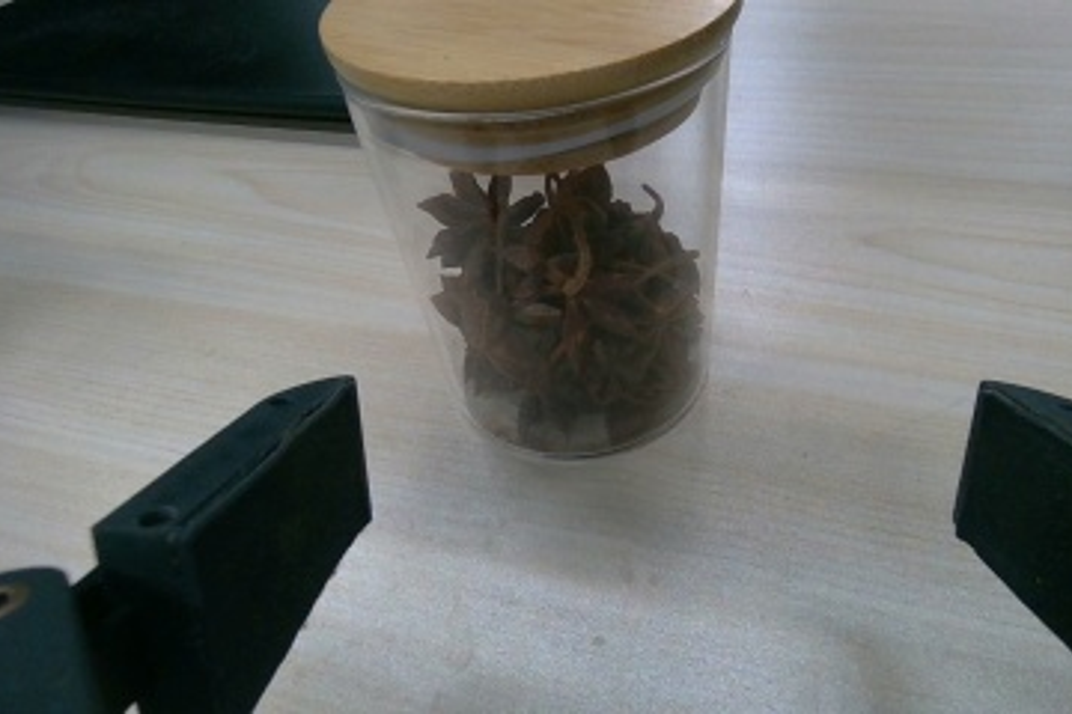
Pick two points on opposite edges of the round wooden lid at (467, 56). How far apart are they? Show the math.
Physical span ~ 5.4 cm
Edge pixels: (329, 56), (710, 56)
Span in the image = 710 - 329 = 381 px
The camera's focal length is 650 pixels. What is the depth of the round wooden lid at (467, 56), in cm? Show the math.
Depth = focal length * physical span / span in the image = 650 * 5.4 / 381 = 9.2 cm
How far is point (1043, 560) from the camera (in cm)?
7.7
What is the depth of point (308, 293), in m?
0.192
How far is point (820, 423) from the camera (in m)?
0.146
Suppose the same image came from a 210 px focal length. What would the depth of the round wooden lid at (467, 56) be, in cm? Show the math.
Depth = focal length * physical span / span in the image = 210 * 5.4 / 381 = 3.0 cm
